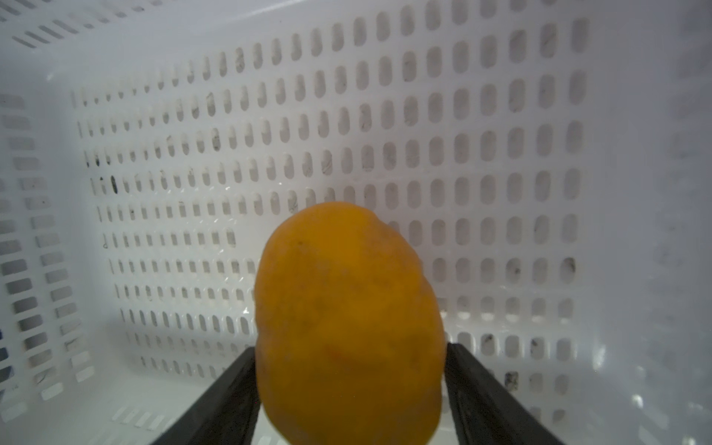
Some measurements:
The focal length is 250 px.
Seen from the camera, pixel (577, 134) lies at a depth of 9 centimeters.
The camera is separated from pixel (468, 411) by 8 centimeters.
Pixel (177, 199) has a depth from the camera of 14 centimeters.
The scene depth at pixel (247, 46) is 12 centimeters.
The camera sees pixel (159, 281) at a depth of 16 centimeters.
